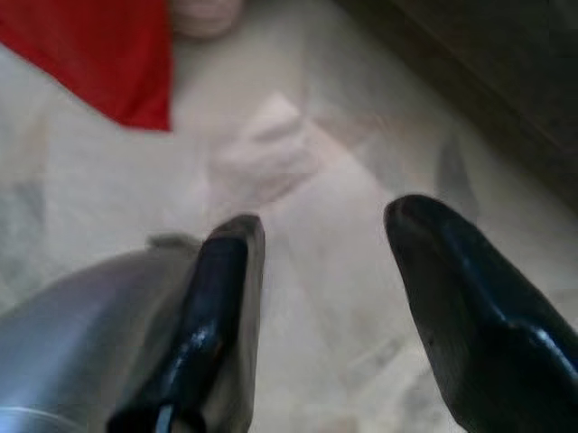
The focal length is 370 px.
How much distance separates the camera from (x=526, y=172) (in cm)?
82.5

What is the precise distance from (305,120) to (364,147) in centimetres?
12.3

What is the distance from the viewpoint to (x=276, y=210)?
2.125 feet

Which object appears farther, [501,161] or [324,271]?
[501,161]

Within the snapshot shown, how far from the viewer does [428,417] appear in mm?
659

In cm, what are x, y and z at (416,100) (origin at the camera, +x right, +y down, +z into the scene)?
(27.7, -24.2, 77.0)

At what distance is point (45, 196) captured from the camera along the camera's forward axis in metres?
0.665

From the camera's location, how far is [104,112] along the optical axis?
25.08 inches

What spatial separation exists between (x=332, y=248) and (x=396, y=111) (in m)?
0.323

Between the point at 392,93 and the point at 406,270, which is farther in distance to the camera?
the point at 392,93

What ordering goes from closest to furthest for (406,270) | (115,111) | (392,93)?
(406,270)
(115,111)
(392,93)

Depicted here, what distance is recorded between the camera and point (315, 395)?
656mm

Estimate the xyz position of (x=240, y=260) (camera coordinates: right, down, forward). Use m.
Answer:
(-0.008, 0.008, 0.065)

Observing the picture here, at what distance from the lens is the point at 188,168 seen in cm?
65.0

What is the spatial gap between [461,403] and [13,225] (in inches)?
32.03

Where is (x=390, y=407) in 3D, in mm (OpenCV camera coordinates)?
(189, 357, 658)

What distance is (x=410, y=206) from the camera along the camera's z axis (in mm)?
86

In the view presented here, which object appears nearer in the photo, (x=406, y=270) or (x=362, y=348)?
(x=406, y=270)

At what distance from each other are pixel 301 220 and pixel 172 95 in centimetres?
32.7

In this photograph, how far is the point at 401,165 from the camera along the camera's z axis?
2.312 feet

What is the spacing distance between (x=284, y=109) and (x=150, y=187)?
0.284 meters

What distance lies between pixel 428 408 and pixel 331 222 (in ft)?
1.271

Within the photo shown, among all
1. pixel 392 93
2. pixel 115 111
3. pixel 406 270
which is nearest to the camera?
pixel 406 270
